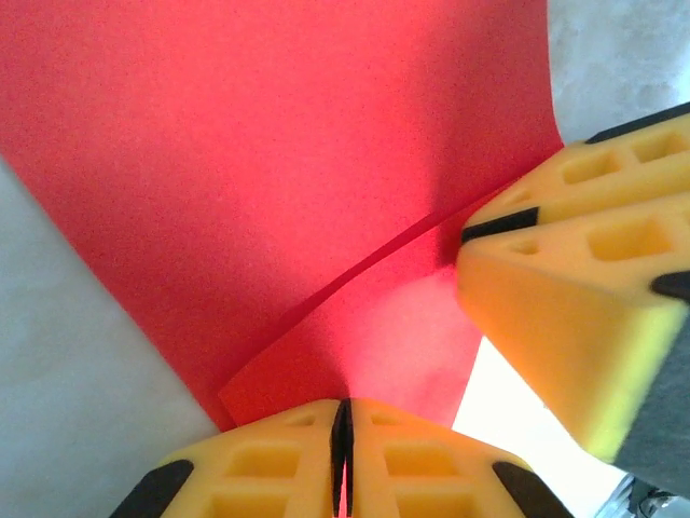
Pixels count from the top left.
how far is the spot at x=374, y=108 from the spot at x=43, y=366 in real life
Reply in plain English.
That's roughly 2.5 in.

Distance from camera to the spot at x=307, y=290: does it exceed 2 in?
yes

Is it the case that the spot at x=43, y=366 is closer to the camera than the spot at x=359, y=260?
yes

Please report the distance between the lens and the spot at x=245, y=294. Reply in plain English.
Somewhere near 2.8 in.

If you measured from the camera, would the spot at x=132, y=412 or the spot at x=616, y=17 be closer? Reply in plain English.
The spot at x=132, y=412 is closer.

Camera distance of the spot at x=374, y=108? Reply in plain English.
2.9 in or so.

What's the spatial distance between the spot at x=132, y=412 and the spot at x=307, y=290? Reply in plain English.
About 1.4 in apart.

